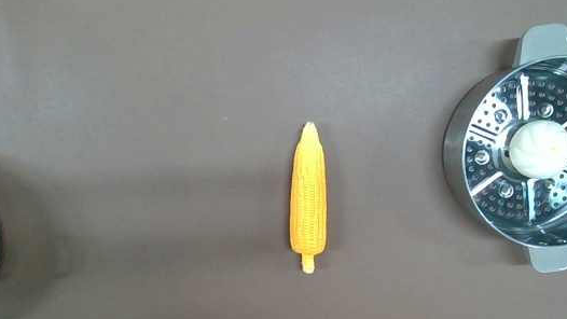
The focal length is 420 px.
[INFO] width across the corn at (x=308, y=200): 5.0 cm
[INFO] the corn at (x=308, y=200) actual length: 20.6 cm
